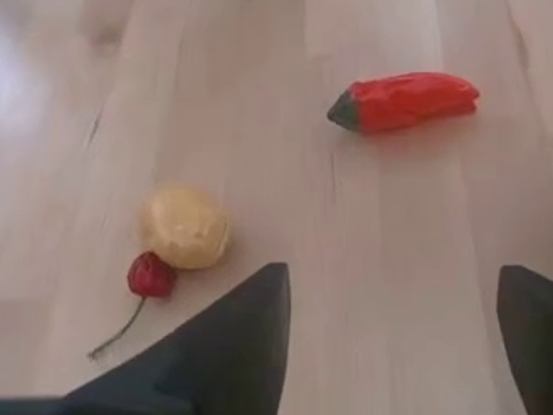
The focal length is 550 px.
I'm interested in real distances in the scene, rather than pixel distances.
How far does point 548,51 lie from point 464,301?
0.180 m

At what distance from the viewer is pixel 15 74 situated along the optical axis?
17.30 inches

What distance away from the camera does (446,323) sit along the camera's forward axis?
10.24 inches

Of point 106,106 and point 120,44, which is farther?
point 120,44

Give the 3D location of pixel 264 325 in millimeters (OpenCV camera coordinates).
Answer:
(-2, 20, 95)

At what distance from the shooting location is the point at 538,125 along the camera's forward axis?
30.3cm

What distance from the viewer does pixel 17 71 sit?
44.1cm

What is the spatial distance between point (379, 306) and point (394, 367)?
3.2cm

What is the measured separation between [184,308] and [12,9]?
0.340 meters

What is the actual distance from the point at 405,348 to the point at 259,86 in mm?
203

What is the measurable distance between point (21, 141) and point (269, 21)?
7.72 inches

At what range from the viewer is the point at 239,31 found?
15.96 inches

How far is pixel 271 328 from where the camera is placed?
3.90 inches

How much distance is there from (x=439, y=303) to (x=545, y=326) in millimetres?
192

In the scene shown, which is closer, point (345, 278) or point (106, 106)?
point (345, 278)

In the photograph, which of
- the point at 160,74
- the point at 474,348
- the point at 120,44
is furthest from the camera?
the point at 120,44

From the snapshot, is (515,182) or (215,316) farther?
(515,182)

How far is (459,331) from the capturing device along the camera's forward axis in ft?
0.842

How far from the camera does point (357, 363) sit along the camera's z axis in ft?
0.858

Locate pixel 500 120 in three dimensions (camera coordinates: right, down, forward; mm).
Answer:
(134, -52, 312)

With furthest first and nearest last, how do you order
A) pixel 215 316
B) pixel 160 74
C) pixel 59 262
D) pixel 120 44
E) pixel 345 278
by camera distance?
pixel 120 44 → pixel 160 74 → pixel 59 262 → pixel 345 278 → pixel 215 316

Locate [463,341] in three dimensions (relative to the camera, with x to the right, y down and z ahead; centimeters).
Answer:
(9.1, 6.5, 25.3)

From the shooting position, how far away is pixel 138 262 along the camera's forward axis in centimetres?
29.8
